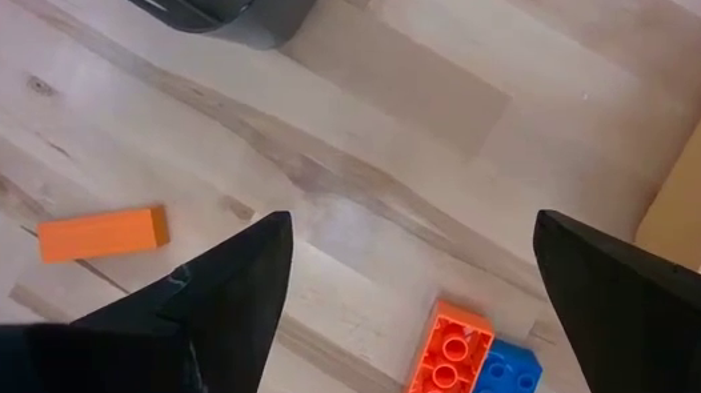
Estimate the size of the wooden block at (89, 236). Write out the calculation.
Actual size: about 7.4 cm
Endpoints: (40, 243), (166, 226)
Apparent size = sqrt((166 - 40)^2 + (243 - 226)^2) = 127 px
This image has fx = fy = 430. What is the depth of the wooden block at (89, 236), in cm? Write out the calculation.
Distance = focal length * actual size / apparent size = 430 * 7.4 / 127 = 25.1 cm
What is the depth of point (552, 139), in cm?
24.2
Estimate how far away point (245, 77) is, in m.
0.253
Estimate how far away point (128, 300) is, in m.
0.063
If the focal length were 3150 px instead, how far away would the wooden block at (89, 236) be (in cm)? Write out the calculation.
Distance = focal length * actual size / apparent size = 3150 * 7.4 / 127 = 183.5 cm
